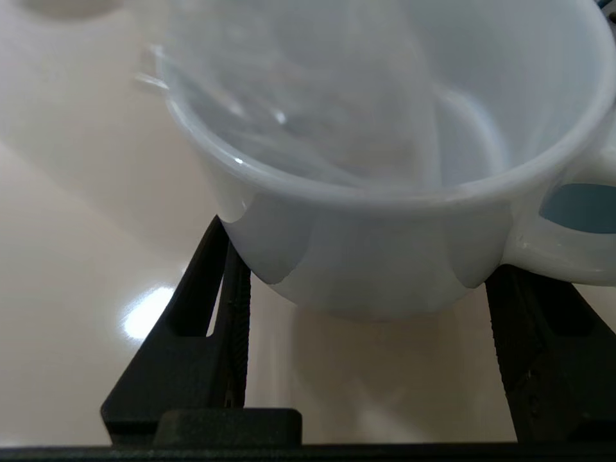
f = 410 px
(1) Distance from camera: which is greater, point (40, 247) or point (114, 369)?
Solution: point (40, 247)
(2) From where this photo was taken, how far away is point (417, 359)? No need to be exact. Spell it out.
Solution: fifteen centimetres
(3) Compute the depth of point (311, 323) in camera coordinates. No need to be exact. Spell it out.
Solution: sixteen centimetres
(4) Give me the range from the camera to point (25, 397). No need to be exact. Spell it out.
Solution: sixteen centimetres
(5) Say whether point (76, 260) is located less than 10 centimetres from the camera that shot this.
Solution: no
